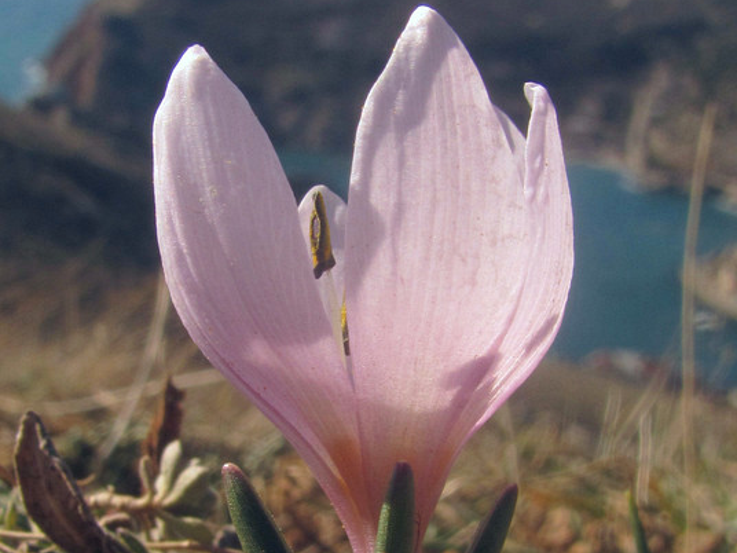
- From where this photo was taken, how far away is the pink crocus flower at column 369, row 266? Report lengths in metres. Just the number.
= 0.10
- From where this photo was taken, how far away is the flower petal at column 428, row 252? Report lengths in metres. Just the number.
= 0.10
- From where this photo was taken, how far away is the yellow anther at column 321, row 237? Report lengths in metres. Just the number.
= 0.10
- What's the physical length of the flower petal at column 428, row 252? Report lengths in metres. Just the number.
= 0.03
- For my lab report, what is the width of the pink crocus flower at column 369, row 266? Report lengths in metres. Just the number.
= 0.02
